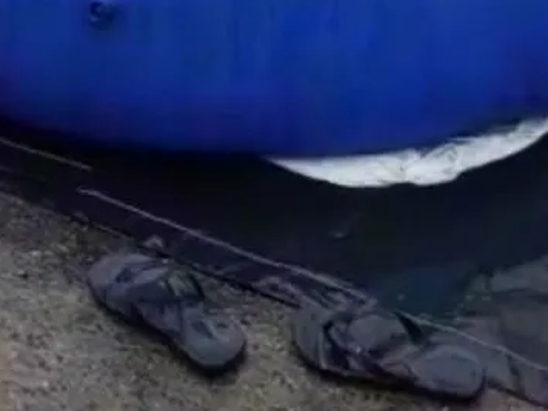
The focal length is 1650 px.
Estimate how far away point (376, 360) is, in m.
2.73
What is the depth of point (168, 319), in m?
2.86
